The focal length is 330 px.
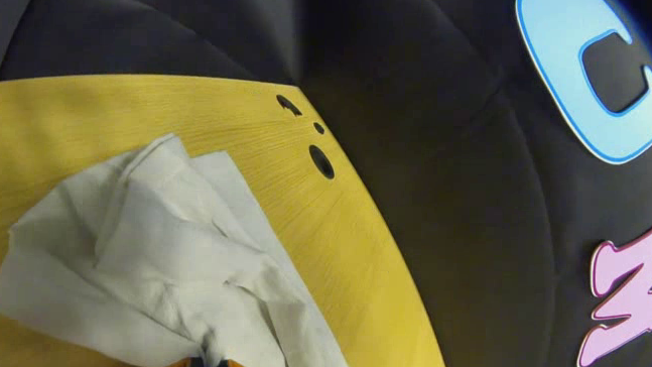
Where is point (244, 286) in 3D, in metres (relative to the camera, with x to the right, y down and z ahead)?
(-0.043, 0.065, 0.165)

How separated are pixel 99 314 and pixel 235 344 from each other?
0.233 feet

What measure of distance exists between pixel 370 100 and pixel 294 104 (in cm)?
11.7

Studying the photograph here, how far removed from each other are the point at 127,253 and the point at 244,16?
49.5cm

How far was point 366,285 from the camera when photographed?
0.349 meters

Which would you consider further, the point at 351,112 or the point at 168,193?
the point at 351,112

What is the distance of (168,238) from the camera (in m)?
0.126

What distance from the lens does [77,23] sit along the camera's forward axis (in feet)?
1.130

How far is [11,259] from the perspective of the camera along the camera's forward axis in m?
0.070

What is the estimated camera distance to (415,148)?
483mm

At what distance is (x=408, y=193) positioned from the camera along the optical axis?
20.13 inches

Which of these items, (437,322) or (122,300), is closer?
(122,300)

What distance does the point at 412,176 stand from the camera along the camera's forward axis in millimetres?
500

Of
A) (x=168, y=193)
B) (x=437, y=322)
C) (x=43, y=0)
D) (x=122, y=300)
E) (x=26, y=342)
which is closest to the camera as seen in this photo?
(x=26, y=342)

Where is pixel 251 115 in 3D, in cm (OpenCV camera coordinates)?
(-7.4, -8.2, 32.5)

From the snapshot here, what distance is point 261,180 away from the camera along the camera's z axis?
270mm

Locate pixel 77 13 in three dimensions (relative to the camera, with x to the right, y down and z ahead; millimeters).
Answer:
(-349, -335, 334)

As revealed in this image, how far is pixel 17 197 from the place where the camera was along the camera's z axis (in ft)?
0.285

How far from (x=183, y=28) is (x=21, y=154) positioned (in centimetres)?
46.0

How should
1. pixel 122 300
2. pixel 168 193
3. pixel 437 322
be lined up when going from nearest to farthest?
1. pixel 122 300
2. pixel 168 193
3. pixel 437 322

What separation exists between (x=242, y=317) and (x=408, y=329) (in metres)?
0.356

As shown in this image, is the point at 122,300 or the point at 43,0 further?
the point at 43,0

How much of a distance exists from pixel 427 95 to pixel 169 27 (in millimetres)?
418
